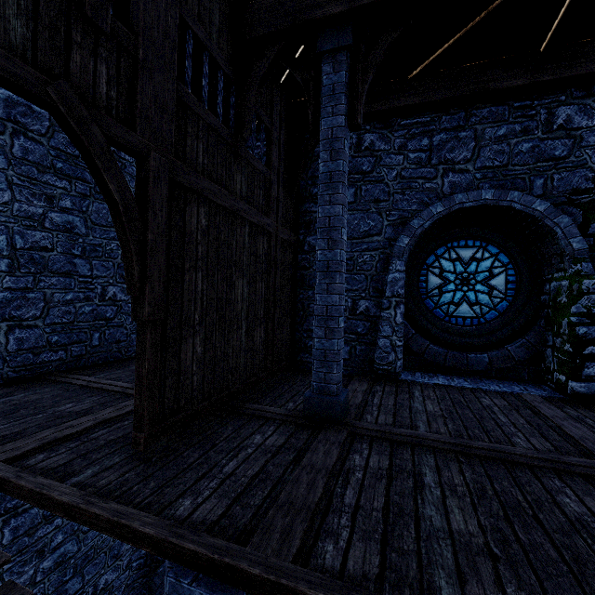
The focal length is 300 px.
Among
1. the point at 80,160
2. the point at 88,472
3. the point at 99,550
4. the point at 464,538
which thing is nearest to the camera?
the point at 464,538

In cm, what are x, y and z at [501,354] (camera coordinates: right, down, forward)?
(445, 125, 648)

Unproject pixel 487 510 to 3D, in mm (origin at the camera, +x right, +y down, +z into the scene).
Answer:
(1554, 1744, 2432)

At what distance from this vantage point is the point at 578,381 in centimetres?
515

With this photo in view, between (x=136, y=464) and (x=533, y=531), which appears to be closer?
(x=533, y=531)

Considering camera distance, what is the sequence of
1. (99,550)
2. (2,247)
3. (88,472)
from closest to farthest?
1. (88,472)
2. (2,247)
3. (99,550)

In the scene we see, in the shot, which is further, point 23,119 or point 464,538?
point 23,119

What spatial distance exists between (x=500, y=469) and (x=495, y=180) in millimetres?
5234

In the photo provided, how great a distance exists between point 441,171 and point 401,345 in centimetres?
370

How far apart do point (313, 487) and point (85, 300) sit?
257 inches

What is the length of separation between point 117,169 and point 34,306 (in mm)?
4876

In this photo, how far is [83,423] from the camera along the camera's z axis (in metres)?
3.75

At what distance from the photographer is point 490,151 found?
5883 mm

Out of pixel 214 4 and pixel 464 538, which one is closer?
pixel 464 538

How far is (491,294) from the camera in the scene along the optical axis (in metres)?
6.81

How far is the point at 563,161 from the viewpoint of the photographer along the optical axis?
216 inches

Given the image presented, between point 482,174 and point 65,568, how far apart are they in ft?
39.3

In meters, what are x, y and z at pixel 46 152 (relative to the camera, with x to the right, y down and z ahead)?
(-4.93, -2.86, 5.85)

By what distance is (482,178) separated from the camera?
19.4ft

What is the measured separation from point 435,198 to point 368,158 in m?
1.73

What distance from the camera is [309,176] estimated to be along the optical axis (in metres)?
7.14

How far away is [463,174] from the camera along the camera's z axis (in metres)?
6.03

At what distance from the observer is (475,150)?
5.97 metres
